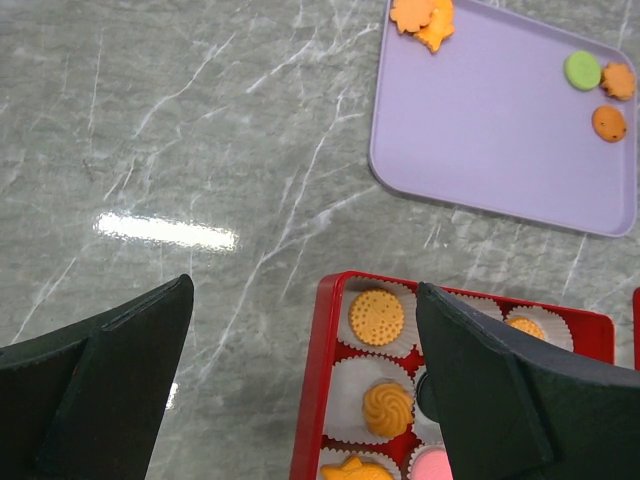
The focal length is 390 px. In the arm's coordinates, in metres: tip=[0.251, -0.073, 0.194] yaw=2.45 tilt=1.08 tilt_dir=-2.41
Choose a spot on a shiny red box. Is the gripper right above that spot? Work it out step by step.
Shiny red box: pixel (307, 401)
Going straight down, the gripper lands at: (253, 300)
Offset right in the picture ≈ 0.042 m
Offset up in the picture ≈ -0.077 m
Picture right, in the arm's axes = (cos(yaw), sin(yaw)) = (cos(2.45), sin(2.45)) = (-0.770, 0.638)
Picture up, in the arm's axes = (-sin(yaw), cos(yaw)) = (-0.638, -0.770)
Move = offset right × picture right + offset up × picture up = 0.042 × (-0.770, 0.638) + (-0.077) × (-0.638, -0.770) = (0.017, 0.086) m
New position = tip + move = (0.251, -0.073) + (0.017, 0.086) = (0.268, 0.013) m
Length of the move = √(0.017² + 0.086²) = 0.088 m
Lined up (within 0.02 m)? 0.088 ≥ 0.02, so no
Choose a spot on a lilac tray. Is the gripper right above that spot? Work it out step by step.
Lilac tray: pixel (500, 130)
Going straight down, the gripper lands at: (253, 300)
Offset right in the picture ≈ 0.243 m
Offset up in the picture ≈ 0.178 m
Picture right, in the arm's axes = (cos(yaw), sin(yaw)) = (cos(2.45), sin(2.45)) = (-0.770, 0.638)
Picture up, in the arm's axes = (-sin(yaw), cos(yaw)) = (-0.638, -0.770)
Move = offset right × picture right + offset up × picture up = 0.243 × (-0.770, 0.638) + 0.178 × (-0.638, -0.770) = (-0.301, 0.018) m
New position = tip + move = (0.251, -0.073) + (-0.301, 0.018) = (-0.050, -0.055) m
Length of the move = √((-0.301)² + 0.018²) = 0.302 m
Lined up (within 0.02 m)? 0.302 ≥ 0.02, so no
